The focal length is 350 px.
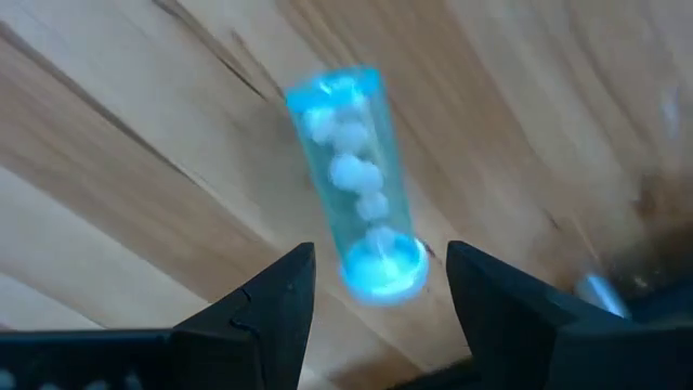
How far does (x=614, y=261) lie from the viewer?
0.135 metres

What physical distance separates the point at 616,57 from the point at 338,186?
82 millimetres

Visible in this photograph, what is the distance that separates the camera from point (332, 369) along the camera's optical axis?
184 mm

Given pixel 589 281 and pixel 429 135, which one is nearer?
pixel 429 135

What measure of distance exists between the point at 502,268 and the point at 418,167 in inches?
1.59

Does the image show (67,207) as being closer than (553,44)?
No

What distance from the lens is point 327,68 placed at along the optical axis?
0.094 meters

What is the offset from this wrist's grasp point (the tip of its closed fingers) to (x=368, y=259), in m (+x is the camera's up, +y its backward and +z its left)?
(-0.002, -0.002, 0.006)

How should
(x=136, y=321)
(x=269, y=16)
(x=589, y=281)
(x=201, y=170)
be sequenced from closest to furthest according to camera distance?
(x=269, y=16) → (x=201, y=170) → (x=589, y=281) → (x=136, y=321)

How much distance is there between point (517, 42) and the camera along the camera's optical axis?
0.089 metres

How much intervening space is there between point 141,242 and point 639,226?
183 mm

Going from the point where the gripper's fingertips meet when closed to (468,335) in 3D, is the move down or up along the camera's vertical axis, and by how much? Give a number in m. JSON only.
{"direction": "down", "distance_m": 0.018}

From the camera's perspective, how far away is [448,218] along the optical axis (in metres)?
0.123

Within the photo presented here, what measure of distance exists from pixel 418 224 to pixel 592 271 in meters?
0.076

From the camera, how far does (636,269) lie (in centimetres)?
13.7

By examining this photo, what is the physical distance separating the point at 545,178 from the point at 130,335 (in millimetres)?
117

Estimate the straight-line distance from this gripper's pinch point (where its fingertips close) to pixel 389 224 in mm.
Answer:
9

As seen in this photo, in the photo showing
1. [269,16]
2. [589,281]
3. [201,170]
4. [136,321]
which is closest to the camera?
[269,16]

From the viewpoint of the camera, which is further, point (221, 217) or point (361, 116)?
point (221, 217)

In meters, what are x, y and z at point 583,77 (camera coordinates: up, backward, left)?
(0.032, -0.094, -0.062)

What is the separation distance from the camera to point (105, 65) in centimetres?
9.4

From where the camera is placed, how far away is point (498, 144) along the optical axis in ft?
0.349

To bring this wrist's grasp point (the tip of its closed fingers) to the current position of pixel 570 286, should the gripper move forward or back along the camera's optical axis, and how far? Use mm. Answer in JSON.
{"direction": "forward", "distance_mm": 34}

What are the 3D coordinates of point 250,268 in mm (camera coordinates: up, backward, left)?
(-29, -140, 41)

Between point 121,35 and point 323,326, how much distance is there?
13.2 centimetres

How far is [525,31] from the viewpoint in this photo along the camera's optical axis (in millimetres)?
88

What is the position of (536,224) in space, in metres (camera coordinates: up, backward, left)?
(-0.010, -0.125, -0.065)
